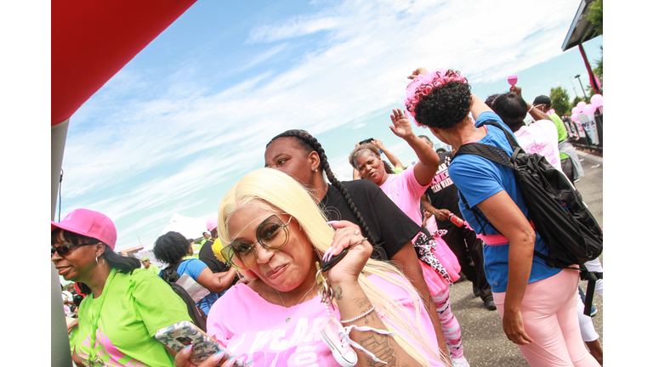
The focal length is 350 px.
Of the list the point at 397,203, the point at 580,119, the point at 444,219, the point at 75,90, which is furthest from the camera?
the point at 580,119

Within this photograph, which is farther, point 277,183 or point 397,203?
point 397,203

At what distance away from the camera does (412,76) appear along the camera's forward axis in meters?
2.29

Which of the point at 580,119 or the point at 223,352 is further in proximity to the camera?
the point at 580,119

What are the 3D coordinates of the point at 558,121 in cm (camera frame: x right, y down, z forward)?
(342, -92, 518)

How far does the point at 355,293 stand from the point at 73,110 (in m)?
1.94

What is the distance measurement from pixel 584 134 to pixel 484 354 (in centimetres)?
1976

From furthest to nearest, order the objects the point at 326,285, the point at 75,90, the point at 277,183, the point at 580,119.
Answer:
the point at 580,119 → the point at 75,90 → the point at 277,183 → the point at 326,285

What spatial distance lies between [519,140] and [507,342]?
201cm

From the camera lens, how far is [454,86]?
1.99 meters

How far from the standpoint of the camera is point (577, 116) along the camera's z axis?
16.7 meters

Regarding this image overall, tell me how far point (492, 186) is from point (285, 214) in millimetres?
982

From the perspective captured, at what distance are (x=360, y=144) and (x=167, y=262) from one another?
8.73ft

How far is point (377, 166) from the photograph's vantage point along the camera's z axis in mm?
3514

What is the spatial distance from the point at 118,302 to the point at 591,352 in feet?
11.1

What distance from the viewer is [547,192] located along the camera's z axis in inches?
66.4

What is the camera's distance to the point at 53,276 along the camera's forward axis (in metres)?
2.20

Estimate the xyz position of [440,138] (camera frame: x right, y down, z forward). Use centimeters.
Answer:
(71, -28, 218)

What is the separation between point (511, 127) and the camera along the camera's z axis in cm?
309

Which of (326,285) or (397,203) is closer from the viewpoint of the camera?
(326,285)

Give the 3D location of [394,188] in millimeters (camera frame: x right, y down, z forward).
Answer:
(560, 39, 2906)

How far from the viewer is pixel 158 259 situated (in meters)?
4.17

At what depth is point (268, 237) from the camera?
1.39m
